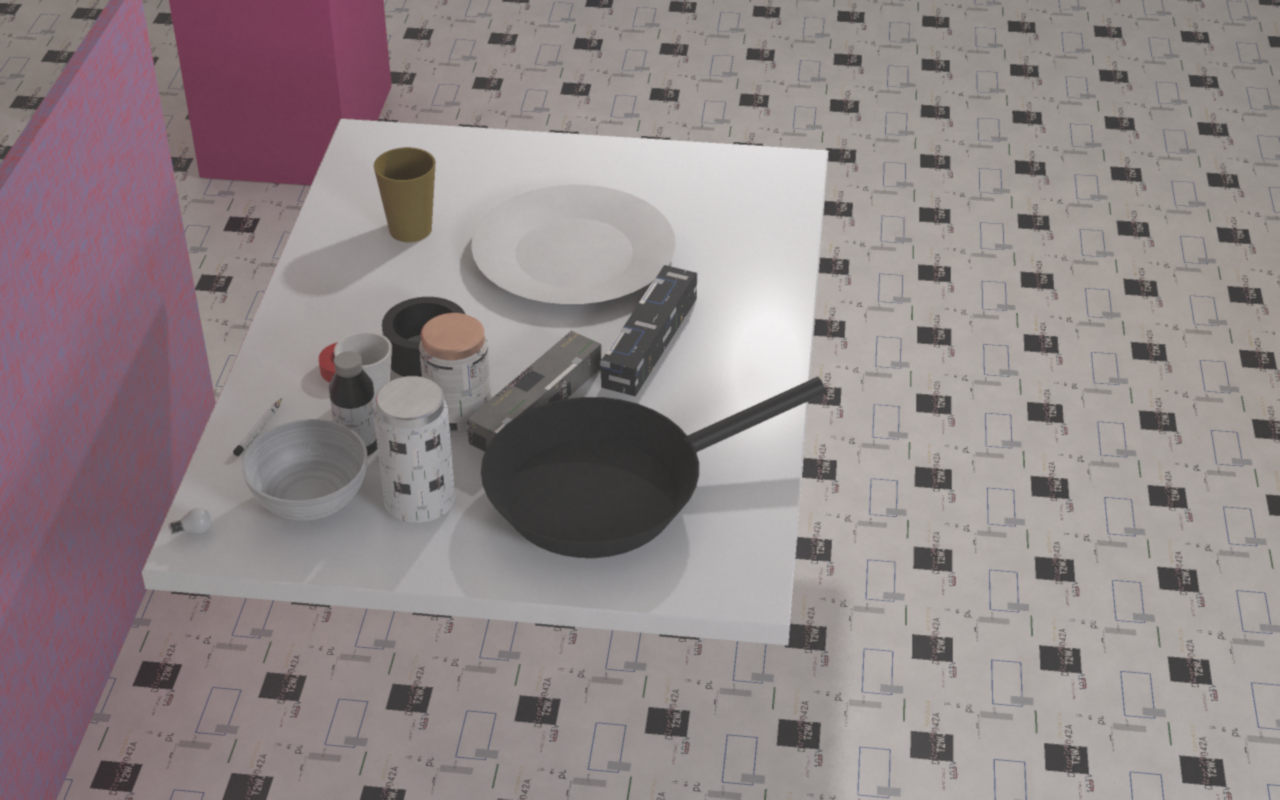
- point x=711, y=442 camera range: 2.2 meters
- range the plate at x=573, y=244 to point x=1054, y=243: 1.3 meters
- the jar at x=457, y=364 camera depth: 2.2 meters
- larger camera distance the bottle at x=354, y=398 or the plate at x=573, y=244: the plate
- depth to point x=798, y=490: 2.2 meters
